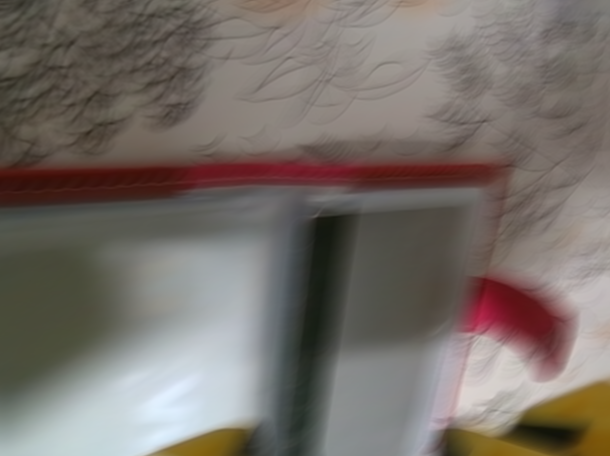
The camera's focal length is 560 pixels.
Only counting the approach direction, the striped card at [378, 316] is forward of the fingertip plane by 5.5 cm.
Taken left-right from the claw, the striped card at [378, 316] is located 0.8 cm to the right.
